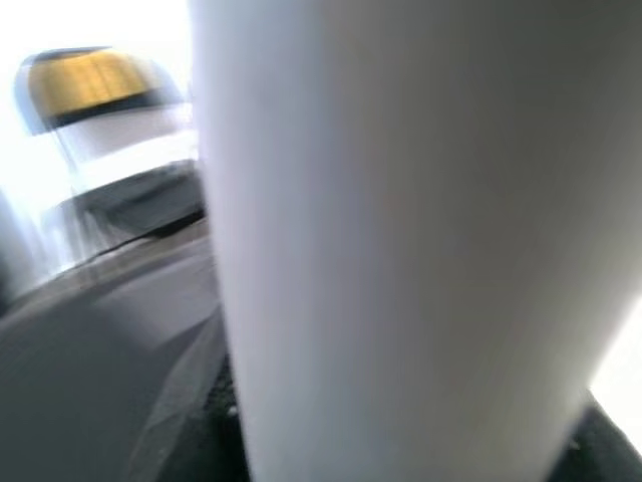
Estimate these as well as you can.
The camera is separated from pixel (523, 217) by 4.8 cm.
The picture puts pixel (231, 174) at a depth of 5.4 cm.
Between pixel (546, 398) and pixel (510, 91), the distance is 4.3 cm.
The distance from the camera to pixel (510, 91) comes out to 4.4 cm.
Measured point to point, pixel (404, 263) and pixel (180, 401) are 4.1 cm apart.
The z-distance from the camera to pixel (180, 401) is 6.3 cm.
